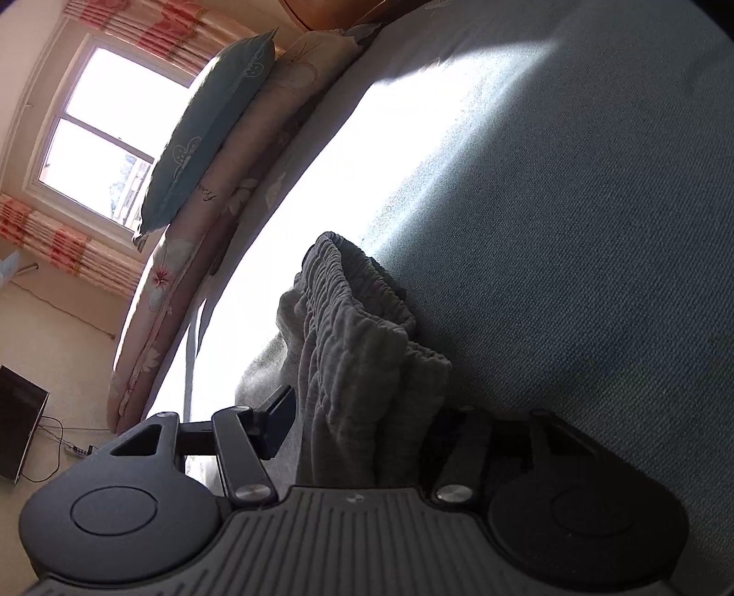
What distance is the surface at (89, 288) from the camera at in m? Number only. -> 2.263
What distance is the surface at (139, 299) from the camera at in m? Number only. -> 1.010
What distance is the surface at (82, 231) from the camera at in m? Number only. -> 2.066
